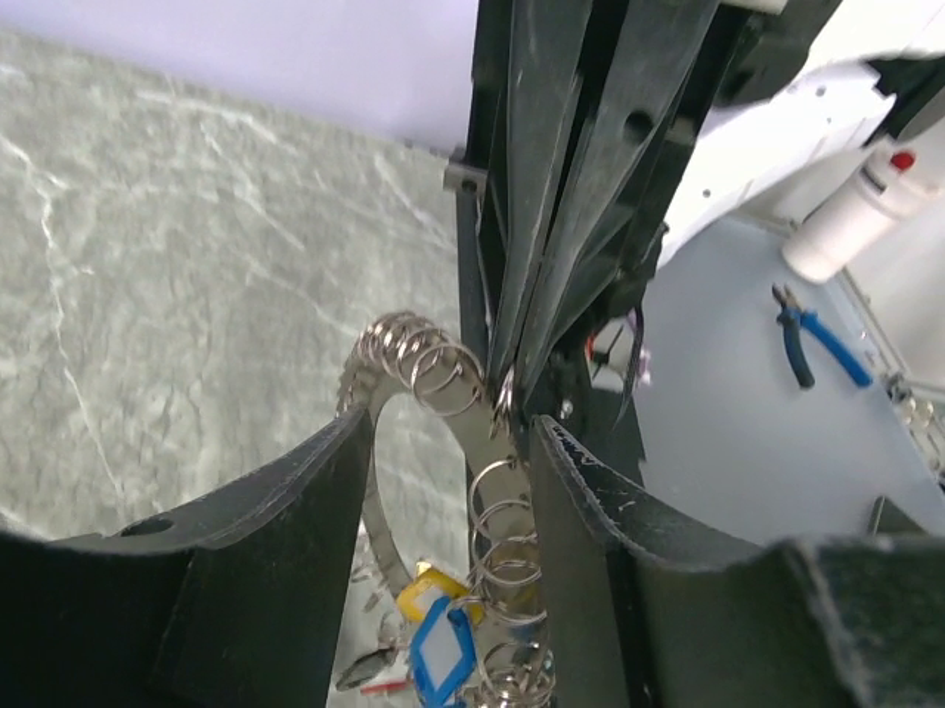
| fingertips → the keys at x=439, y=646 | 7 cm. |
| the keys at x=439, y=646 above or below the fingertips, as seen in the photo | Below. |
